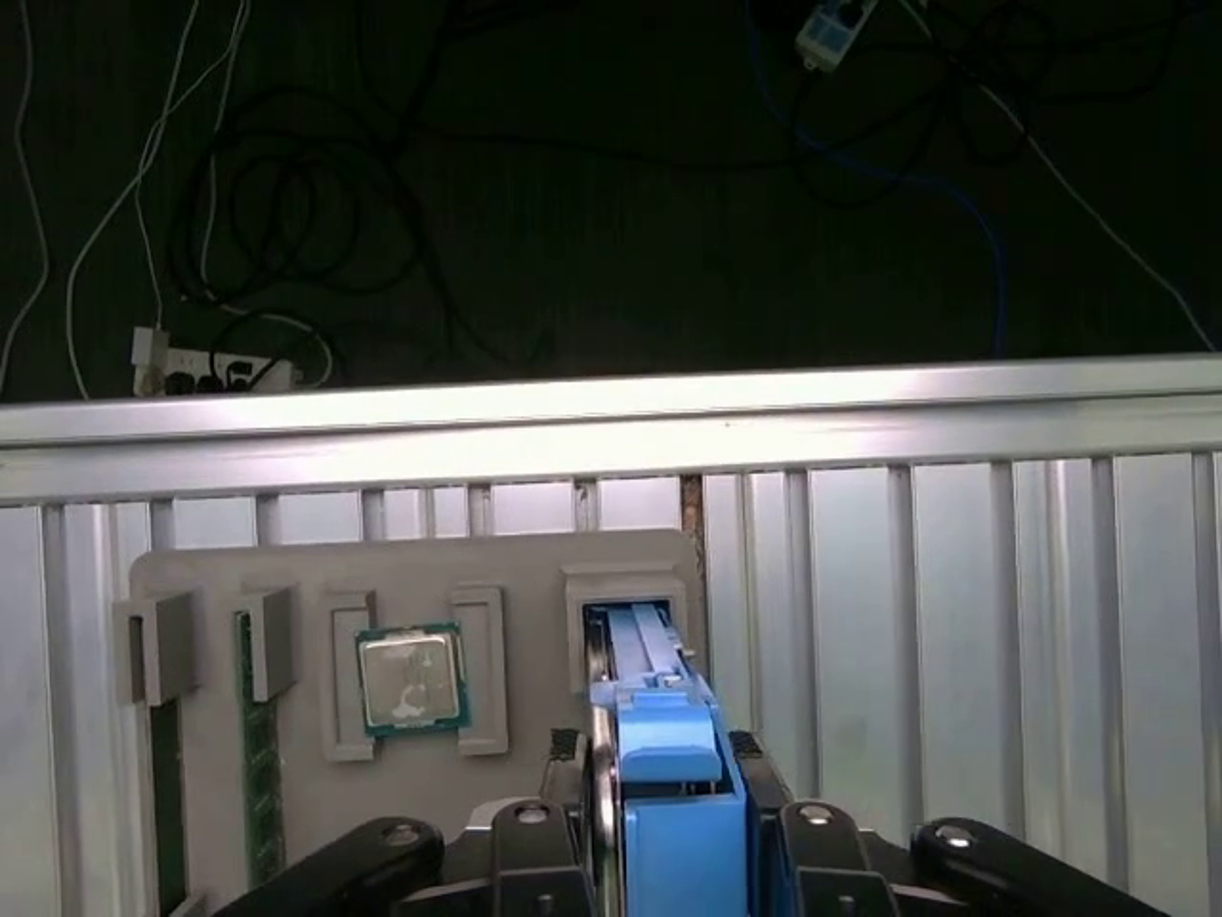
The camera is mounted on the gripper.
Measure the width of the processor chip located at (411, 681) from the image. (Unit: mm)
Answer: 36 mm
what is distance of the grey parts tray located at (518, 562) to the camera
(Unit: mm)
Answer: 273 mm
what's the real distance the grey parts tray located at (518, 562) to the processor chip located at (411, 681)
(Unit: mm)
Answer: 55 mm
Between the processor chip located at (411, 681) and the disk located at (608, 822), which is at greater depth?
Answer: The processor chip
